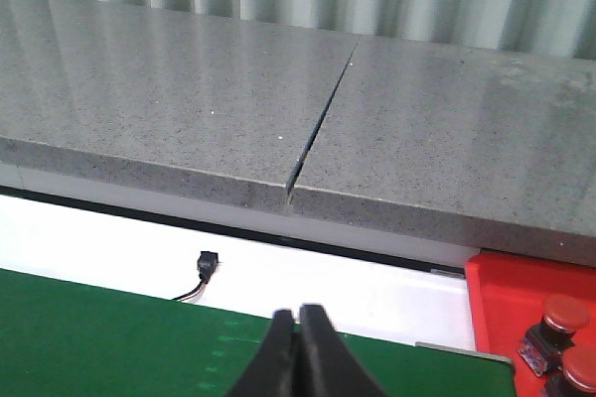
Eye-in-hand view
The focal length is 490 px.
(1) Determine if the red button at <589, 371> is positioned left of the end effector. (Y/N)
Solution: N
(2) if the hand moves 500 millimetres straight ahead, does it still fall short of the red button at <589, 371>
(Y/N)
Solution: N
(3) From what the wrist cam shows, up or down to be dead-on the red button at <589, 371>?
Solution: down
